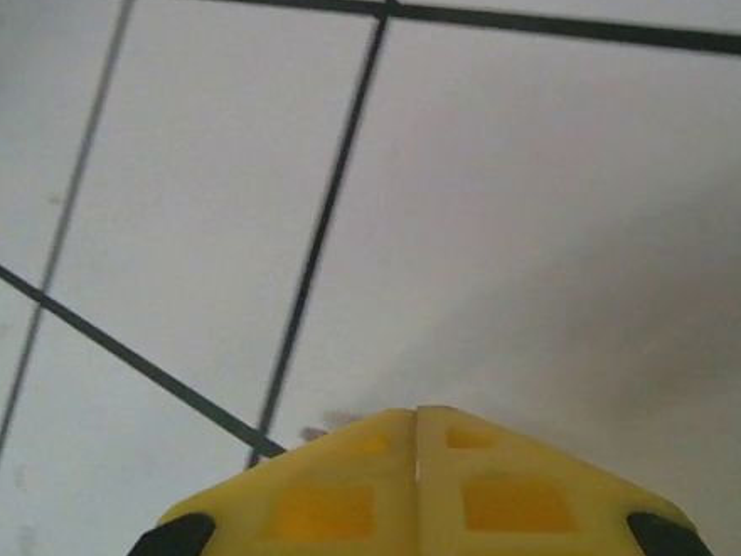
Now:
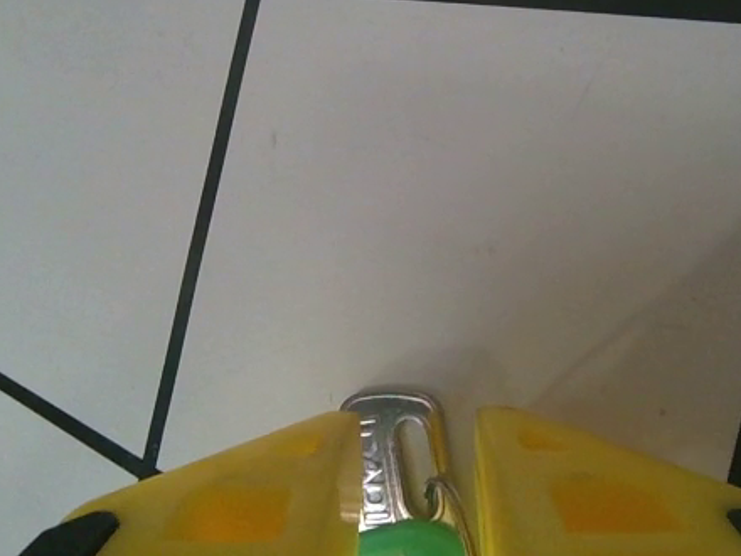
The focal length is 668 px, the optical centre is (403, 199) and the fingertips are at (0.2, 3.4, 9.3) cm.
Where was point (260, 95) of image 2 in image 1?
[383, 113]
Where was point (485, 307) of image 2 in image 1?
[588, 310]
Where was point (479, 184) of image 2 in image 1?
[585, 201]
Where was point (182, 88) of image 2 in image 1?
[309, 103]
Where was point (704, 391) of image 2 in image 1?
out of view
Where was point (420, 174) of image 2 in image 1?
[531, 189]
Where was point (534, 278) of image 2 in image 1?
[633, 286]
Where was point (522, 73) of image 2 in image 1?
[631, 104]
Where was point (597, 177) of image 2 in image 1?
[695, 199]
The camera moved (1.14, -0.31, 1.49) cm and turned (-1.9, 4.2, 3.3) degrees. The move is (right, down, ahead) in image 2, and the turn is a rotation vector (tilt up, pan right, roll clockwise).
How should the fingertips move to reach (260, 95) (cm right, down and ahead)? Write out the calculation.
Match in image 1: (383, 113)
Lens distortion: small
Corrected for the turn = (383, 113) rotated by (1.9, -4.2, -3.3) degrees = (328, 93)
Disparity in x = 328 − 260 = 68 px
Pixels from centre = 328 − 403 = -75 px
Depth = (focal length × move right − pixels from centre × move ahead) / disparity = (668 × 1.14 − (-75) × 1.49) / 68 = (761.52 − (-111.75)) / 68 = 873.27 / 68 = 12.8 cm
Right of the camera = (x − centre x) × depth / focal length = (260 − 403) × 12.8 / 668 = -2.7 cm
Down from the camera = (y − centre y) × depth / focal length = (95 − 199) × 12.8 / 668 = -2.0 cm
Offset = (right, down, depth) − fingertips = (-2.7, -2.0, 12.8) − (0.2, 3.4, 9.3) = (-2.9, -5.4, 3.5) cm
Between the fingers? no
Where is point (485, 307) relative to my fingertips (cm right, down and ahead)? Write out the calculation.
Match in image 1: (588, 310)
Lens distortion: small
Corrected for the turn = (588, 310) rotated by (1.9, -4.2, -3.3) degrees = (541, 276)
Disparity in x = 541 − 485 = 56 px
Pixels from centre = 541 − 403 = 138 px
Depth = (focal length × move right − pixels from centre × move ahead) / disparity = (668 × 1.14 − 138 × 1.49) / 56 = (761.52 − 205.62) / 56 = 555.9 / 56 = 9.9 cm
Right of the camera = (x − centre x) × depth / focal length = (485 − 403) × 9.9 / 668 = 1.2 cm
Down from the camera = (y − centre y) × depth / focal length = (307 − 199) × 9.9 / 668 = 1.6 cm
Offset = (right, down, depth) − fingertips = (1.2, 1.6, 9.9) − (0.2, 3.4, 9.3) = (1.0, -1.8, 0.6) cm
Between the fingers? maybe
